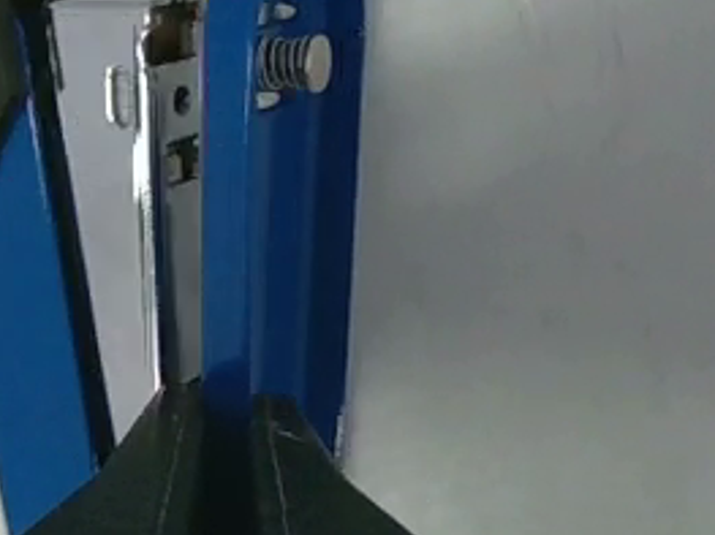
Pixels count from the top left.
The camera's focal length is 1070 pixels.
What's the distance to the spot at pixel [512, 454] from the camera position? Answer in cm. 17.6 centimeters
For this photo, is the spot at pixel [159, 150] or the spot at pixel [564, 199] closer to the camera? The spot at pixel [159, 150]
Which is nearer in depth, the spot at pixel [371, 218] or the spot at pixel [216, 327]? The spot at pixel [216, 327]
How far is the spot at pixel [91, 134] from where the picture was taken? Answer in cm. 14.1 centimeters
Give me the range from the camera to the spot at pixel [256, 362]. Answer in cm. 14.7 centimeters
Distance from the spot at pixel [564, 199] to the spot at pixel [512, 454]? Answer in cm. 4.2 centimeters
